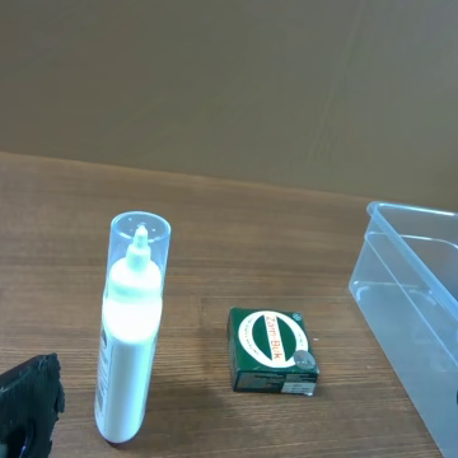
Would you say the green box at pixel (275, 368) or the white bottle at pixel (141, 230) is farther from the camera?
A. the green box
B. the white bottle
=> A
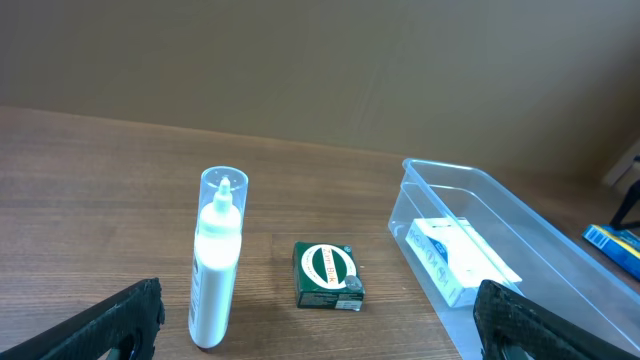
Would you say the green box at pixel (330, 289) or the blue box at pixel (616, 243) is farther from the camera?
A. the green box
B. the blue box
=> B
